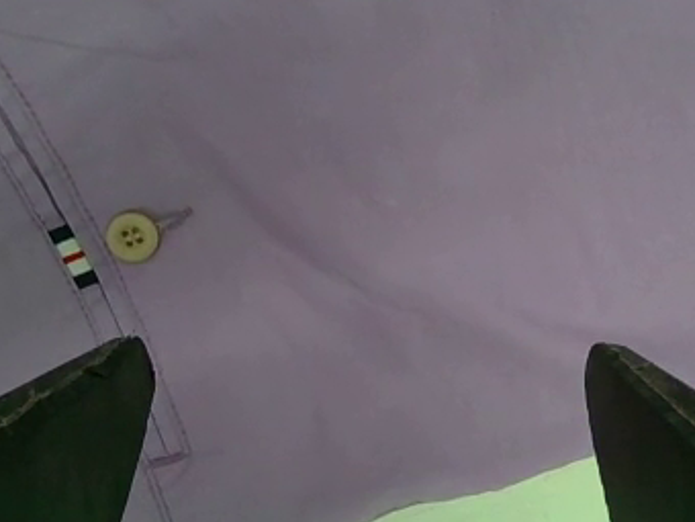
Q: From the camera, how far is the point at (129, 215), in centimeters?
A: 25.2 centimeters
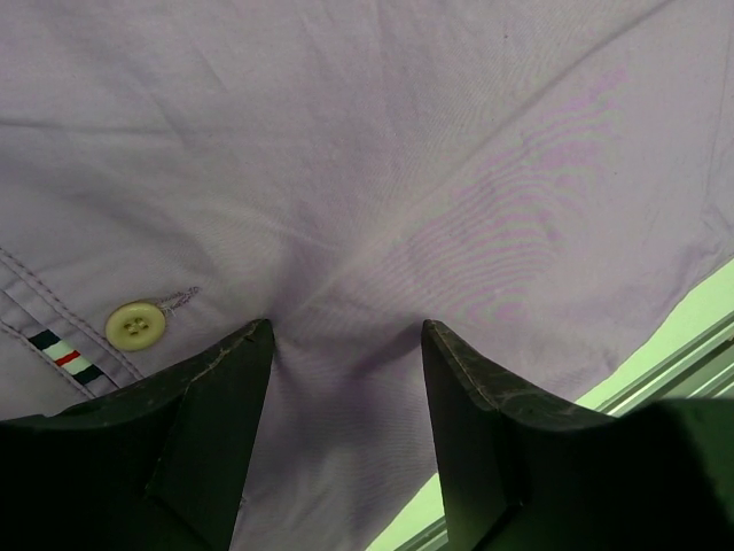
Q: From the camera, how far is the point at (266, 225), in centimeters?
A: 13.5 centimeters
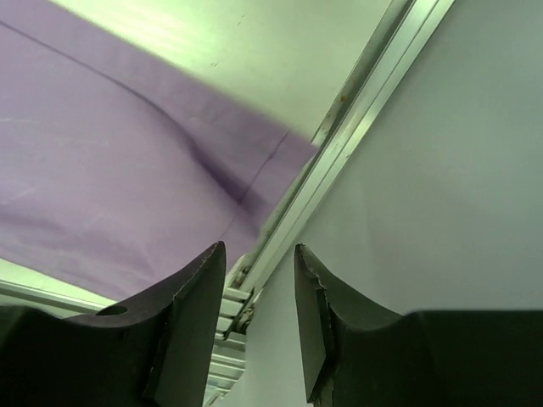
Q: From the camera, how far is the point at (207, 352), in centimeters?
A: 11.1 centimeters
